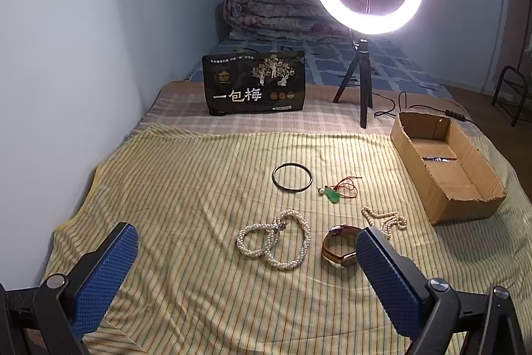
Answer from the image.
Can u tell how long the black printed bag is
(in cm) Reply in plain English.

Measured along its longest side, the black printed bag is about 24 cm.

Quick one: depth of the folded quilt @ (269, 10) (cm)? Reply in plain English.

The distance from the camera to the folded quilt is 116 cm.

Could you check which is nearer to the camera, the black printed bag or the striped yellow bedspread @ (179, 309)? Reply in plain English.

Of the black printed bag and the striped yellow bedspread, the camera is closer to the striped yellow bedspread.

